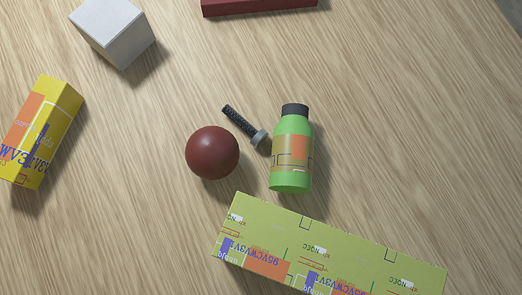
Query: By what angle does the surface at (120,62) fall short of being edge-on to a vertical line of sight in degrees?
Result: 0
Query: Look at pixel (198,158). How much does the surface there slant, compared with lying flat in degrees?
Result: 36
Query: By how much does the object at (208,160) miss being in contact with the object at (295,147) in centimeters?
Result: 3.4
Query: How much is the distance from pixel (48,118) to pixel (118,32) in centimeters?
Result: 11.7
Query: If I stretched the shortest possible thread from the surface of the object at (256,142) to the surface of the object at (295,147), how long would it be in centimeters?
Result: 0.6
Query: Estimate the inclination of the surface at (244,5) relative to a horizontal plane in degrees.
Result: 90
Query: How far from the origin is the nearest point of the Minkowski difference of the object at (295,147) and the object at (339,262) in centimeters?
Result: 2.4
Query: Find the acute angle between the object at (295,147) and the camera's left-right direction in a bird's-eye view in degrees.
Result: 85
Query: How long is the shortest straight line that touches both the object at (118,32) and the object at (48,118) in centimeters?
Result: 5.2
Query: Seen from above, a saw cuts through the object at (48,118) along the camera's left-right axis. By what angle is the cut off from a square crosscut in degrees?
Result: 19
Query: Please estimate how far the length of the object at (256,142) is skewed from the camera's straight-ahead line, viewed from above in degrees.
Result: 48
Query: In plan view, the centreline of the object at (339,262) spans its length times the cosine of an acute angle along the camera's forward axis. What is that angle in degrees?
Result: 70
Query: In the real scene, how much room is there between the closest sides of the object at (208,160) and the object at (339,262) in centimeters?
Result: 3.0
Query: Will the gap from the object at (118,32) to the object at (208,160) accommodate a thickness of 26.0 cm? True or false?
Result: false
